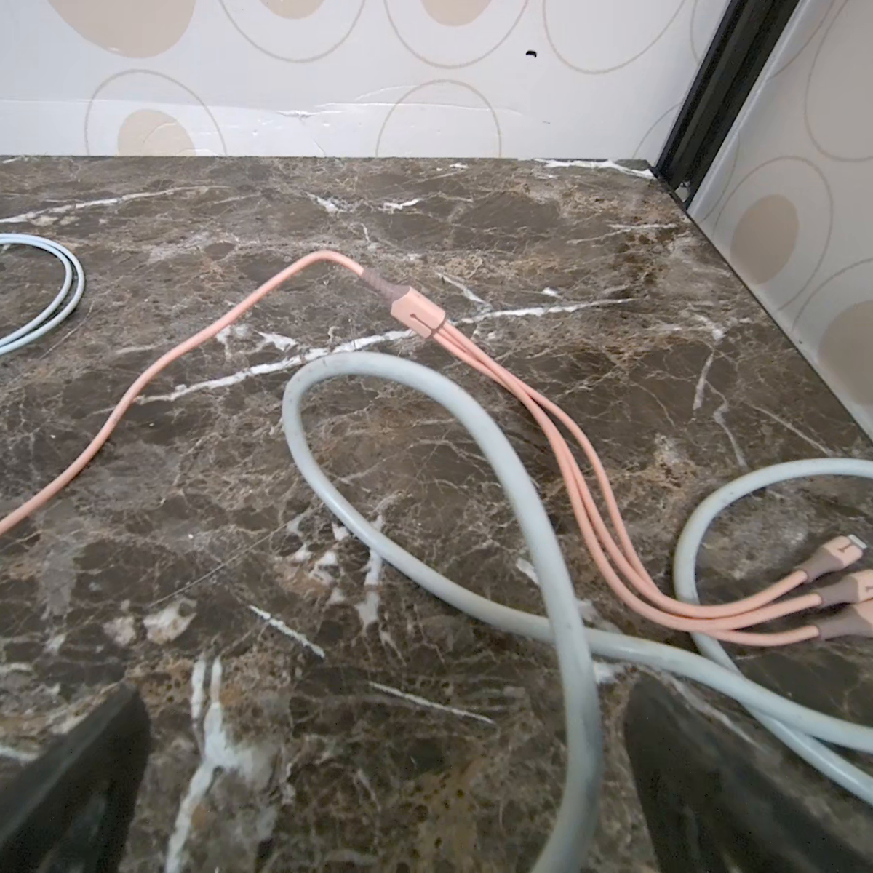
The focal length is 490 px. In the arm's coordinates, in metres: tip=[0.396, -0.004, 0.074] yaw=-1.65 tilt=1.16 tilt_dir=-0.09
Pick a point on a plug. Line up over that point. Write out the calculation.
Plug: at (865, 620)
Going straight down, the gripper lands at: (374, 763)
Error right in the picture ~ 0.168 m
Error up in the picture ~ 0.038 m
Picture right, in the arm's axes = (cos(yaw), sin(yaw)) = (cos(-1.65), sin(-1.65)) = (-0.079, -0.997)
Picture up, in the arm's axes = (-sin(yaw), cos(yaw)) = (0.997, -0.079)
Move = error right * picture right + error up * picture up = 0.168 * (-0.079, -0.997) + 0.038 * (0.997, -0.079) = (0.025, -0.170) m
Goal = tip + move = (0.396, -0.004) + (0.025, -0.170) = (0.421, -0.174) m
Length of the move = sqrt(0.025**2 + (-0.170)**2) = 0.172 m
Lined up before the move (within 0.02 m)? 0.172 >= 0.02, so no
